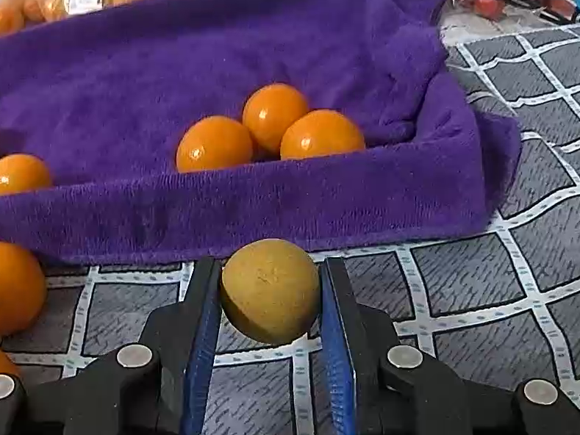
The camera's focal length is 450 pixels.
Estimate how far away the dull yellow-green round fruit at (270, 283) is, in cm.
11.1
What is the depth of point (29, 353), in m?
0.149
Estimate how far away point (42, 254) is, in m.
0.173
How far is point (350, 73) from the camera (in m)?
0.253
